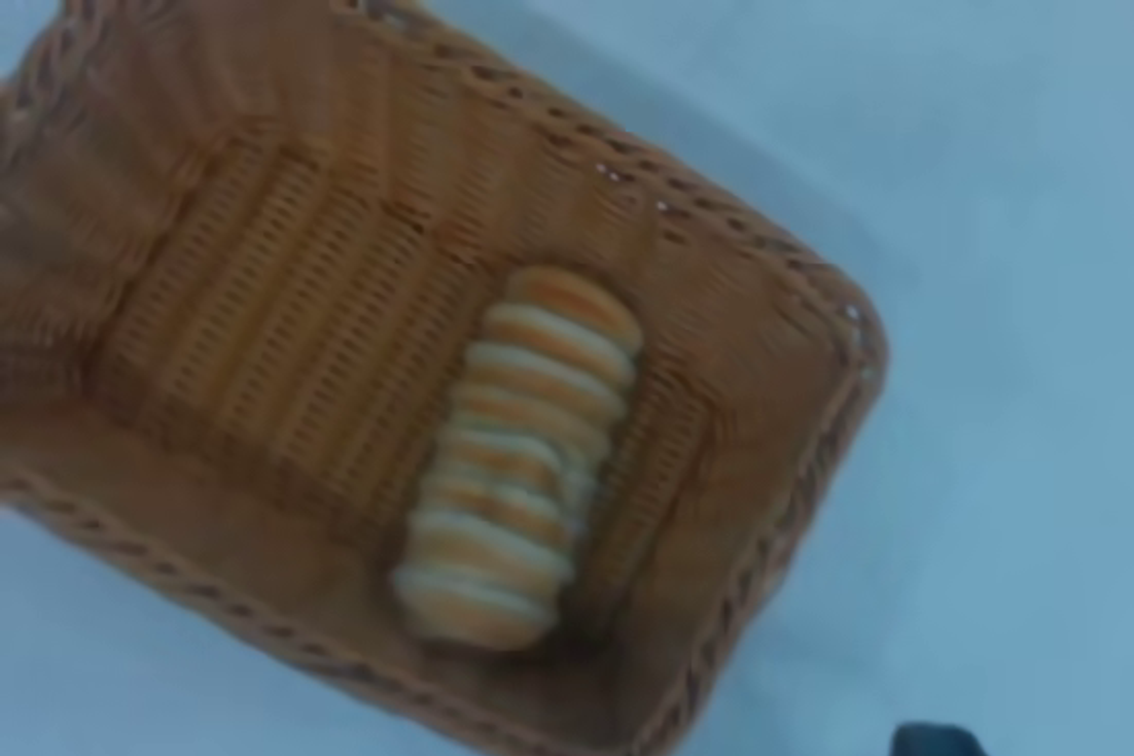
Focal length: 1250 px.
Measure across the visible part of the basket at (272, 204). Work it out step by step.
Actual size ≈ 20.7 cm
Edges: (225, 626), (536, 78)
Apparent size = √((536 − 225)² + (626 − 78)²) = 630 px
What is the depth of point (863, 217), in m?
0.531
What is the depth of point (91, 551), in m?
0.393
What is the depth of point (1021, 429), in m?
0.531
